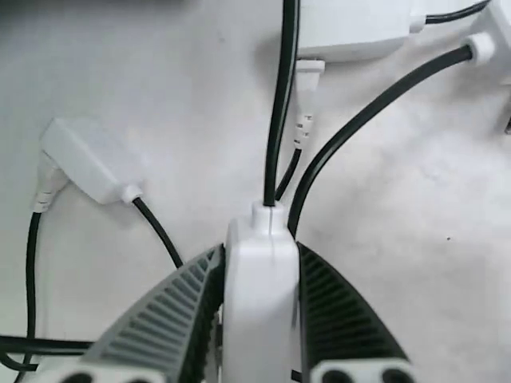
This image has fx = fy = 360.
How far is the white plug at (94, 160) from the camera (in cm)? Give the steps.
Actual size ≈ 5.2 cm
Opposite edges: (43, 135), (141, 184)
Size in pixels = √((141 - 43)² + (184 - 135)²) = 110 px
Depth = focal length · actual size / size in pixels = 360 · 5.2 / 110 = 17.0 cm
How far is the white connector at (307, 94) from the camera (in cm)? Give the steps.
Actual size ≈ 3.7 cm
Opposite edges: (302, 149), (311, 60)
Size in pixels = √((311 - 302)² + (149 - 60)²) = 89 px
Depth = focal length · actual size / size in pixels = 360 · 3.7 / 89 = 15.0 cm
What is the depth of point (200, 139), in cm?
16.8
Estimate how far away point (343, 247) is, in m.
0.164
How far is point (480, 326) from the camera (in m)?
0.160
